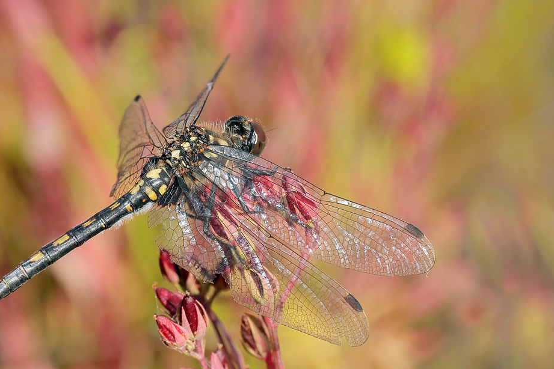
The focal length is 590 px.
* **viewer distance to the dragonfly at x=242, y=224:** 7 centimetres
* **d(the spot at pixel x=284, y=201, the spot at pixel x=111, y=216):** 3 centimetres
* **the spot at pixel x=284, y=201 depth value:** 7 centimetres
